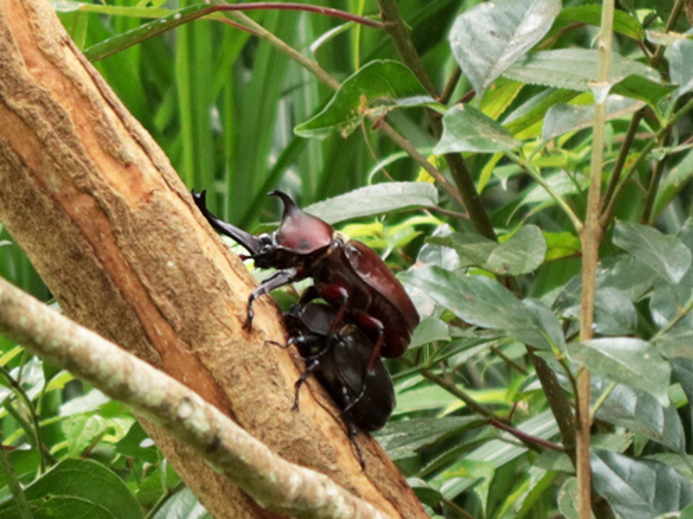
- How wide is the pair of mating beetles, so I know how far to open the claw?
- 4.1 cm.
- depth of the thin branch seen at (491, 415)
- 41.6 cm.
